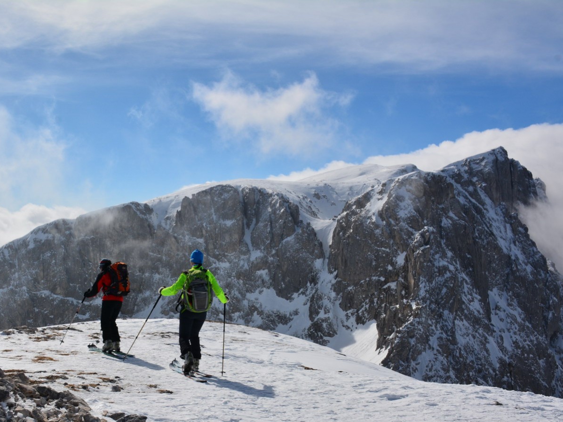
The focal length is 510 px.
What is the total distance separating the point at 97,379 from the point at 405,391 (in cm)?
679

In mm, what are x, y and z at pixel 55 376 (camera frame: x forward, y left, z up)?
(10327, 4674, -3441)

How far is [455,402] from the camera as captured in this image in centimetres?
1089

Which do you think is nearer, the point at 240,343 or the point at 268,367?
the point at 268,367

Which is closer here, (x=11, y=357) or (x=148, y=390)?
(x=148, y=390)

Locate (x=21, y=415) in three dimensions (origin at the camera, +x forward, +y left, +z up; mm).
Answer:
(7164, 3738, -2954)

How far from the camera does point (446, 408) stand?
10.5 metres

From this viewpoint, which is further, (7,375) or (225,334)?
(225,334)

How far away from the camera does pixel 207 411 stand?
9.13 m

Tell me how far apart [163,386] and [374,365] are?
13.8 metres

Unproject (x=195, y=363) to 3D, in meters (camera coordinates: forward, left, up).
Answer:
(12.74, 2.15, -3.83)

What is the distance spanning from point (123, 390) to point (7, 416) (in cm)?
320

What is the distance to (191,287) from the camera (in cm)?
1291

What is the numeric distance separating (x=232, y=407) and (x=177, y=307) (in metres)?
3.56

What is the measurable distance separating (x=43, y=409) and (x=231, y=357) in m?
9.12

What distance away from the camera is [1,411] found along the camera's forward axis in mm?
7065

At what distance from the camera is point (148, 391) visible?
404 inches

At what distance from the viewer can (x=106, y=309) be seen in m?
15.2

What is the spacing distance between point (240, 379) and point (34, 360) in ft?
17.3

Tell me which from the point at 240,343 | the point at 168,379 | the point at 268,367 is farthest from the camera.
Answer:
the point at 240,343

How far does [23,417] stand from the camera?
7.15 meters

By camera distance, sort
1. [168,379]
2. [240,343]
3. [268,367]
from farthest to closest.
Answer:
1. [240,343]
2. [268,367]
3. [168,379]

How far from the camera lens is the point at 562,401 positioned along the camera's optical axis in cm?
1126
